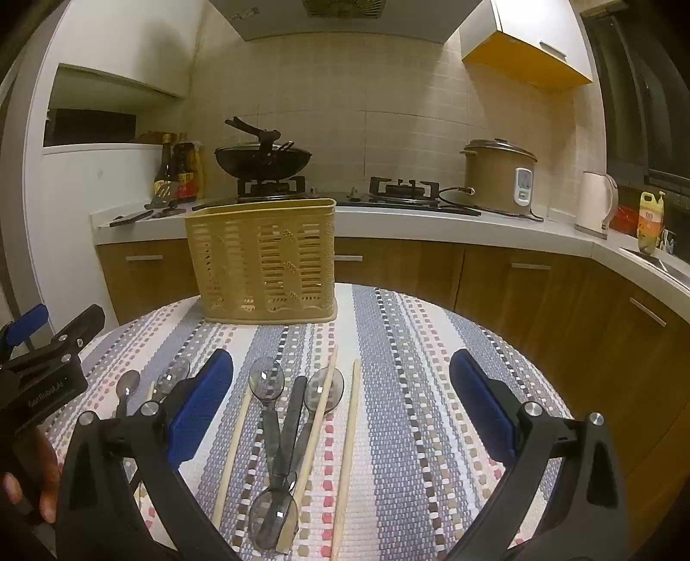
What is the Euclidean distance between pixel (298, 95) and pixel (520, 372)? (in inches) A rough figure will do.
~45 in
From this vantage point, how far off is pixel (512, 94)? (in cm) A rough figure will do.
~83 cm
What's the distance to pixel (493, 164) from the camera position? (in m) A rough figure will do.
~0.68 m
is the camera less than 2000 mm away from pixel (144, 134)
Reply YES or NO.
YES
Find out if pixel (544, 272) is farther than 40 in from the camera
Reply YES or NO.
NO
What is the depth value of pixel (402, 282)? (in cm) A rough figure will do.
~57 cm
